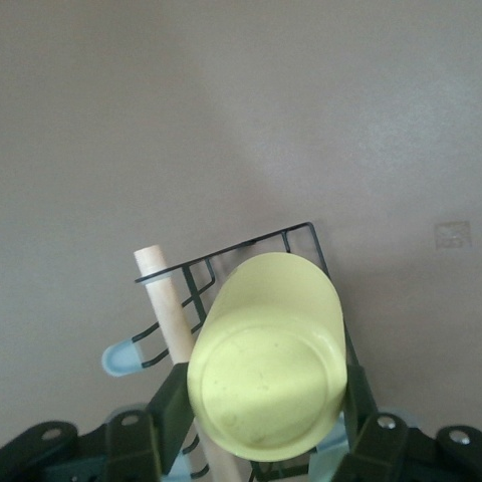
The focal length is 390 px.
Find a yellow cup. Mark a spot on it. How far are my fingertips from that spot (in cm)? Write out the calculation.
Where the fingertips would meet: at (272, 384), depth ≈ 16.4 cm
Yellow cup: at (267, 376), depth ≈ 13.2 cm
Forward = object depth - fingertip depth = 13.2 - 16.4 = -3.2 cm
Right of the fingertips ≈ 0.1 cm
Down from the fingertips ≈ -1.4 cm
Distance = √(forward² + right² + down²) = √((-3.2)² + 0.1² + (-1.4)²) = 3.5 cm
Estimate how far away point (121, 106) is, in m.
0.375
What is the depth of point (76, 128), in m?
0.385
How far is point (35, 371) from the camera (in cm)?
41.9
